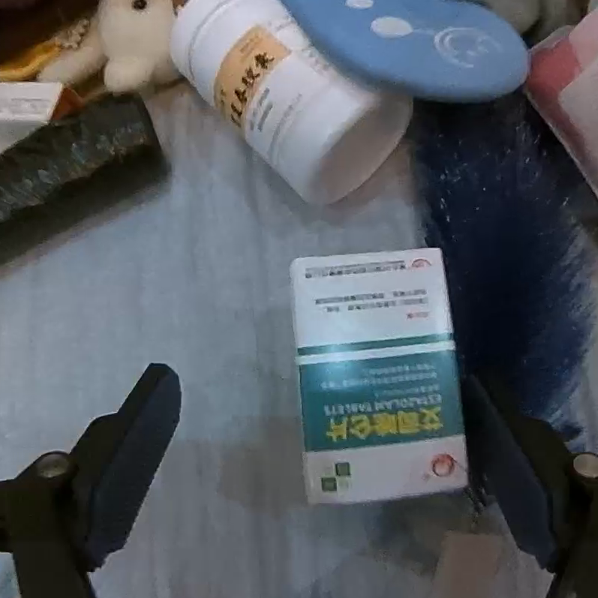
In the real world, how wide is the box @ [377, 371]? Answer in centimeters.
3.6 centimeters
